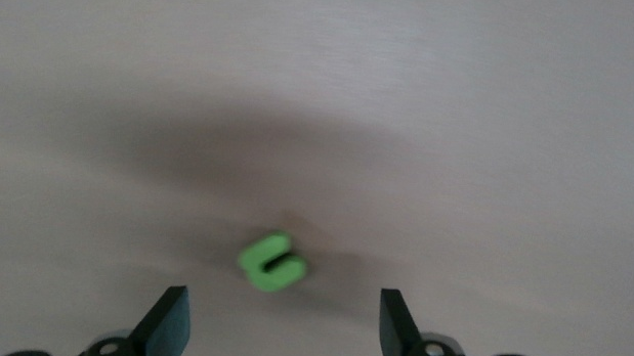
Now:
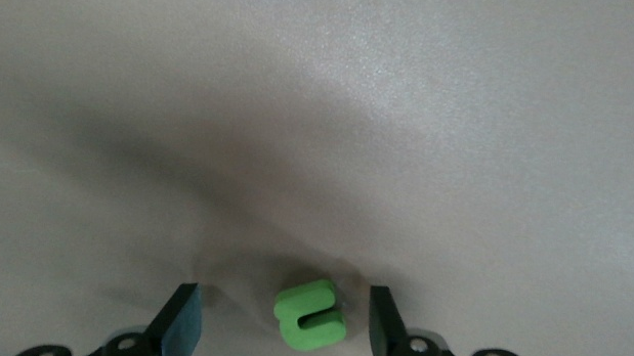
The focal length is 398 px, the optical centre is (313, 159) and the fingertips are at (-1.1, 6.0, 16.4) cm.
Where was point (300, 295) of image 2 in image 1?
[259, 245]
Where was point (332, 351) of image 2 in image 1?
[296, 288]
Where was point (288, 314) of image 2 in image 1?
[252, 263]
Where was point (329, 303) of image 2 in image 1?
[285, 248]
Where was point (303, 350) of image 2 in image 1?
[270, 290]
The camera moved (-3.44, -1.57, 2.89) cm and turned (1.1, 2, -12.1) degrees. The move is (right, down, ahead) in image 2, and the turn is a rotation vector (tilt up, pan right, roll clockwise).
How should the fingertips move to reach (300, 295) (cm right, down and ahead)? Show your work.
Same point in image 1: (259, 245)
Lens distortion: small
With the camera's turn undone = (259, 245) rotated by (-1.1, -2, 12.1) degrees = (227, 239)
Shift in x = 227 − 300 = -73 px
Pixels from centre = 227 − 313 = -86 px
Depth = (focal length × move right − pixels from centre × move ahead) ÷ shift = (398 × (-3.44) − (-86) × 2.89) ÷ (-73) = (-1369.12 − (-248.54)) ÷ (-73) = -1120.58 ÷ (-73) = 15.4 cm
Right of the camera = (x − centre x) × depth ÷ focal length = (300 − 313) × 15.4 ÷ 398 = -0.5 cm
Down from the camera = (y − centre y) × depth ÷ focal length = (295 − 159) × 15.4 ÷ 398 = 5.3 cm
From the fingertips = (right, down, depth) − fingertips = (-0.5, 5.3, 15.4) − (-1.1, 6.0, 16.4) = (0.6, -0.7, -1.0) cm
Is that point where the fingertips would close? yes
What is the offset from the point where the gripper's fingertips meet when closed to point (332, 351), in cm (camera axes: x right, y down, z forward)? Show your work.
Same point in image 1: (296, 288)
Lens distortion: small
With the camera's turn undone = (296, 288) rotated by (-1.1, -2, 12.1) degrees = (254, 289)
Shift in x = 254 − 332 = -78 px
Pixels from centre = 254 − 313 = -59 px
Depth = (focal length × move right − pixels from centre × move ahead) ÷ shift = (398 × (-3.44) − (-59) × 2.89) ÷ (-78) = (-1369.12 − (-170.51)) ÷ (-78) = -1198.61 ÷ (-78) = 15.4 cm
Right of the camera = (x − centre x) × depth ÷ focal length = (332 − 313) × 15.4 ÷ 398 = 0.7 cm
Down from the camera = (y − centre y) × depth ÷ focal length = (351 − 159) × 15.4 ÷ 398 = 7.4 cm
From the fingertips = (right, down, depth) − fingertips = (0.7, 7.4, 15.4) − (-1.1, 6.0, 16.4) = (1.8, 1.4, -1.0) cm
Is that point where the fingertips would close? maybe
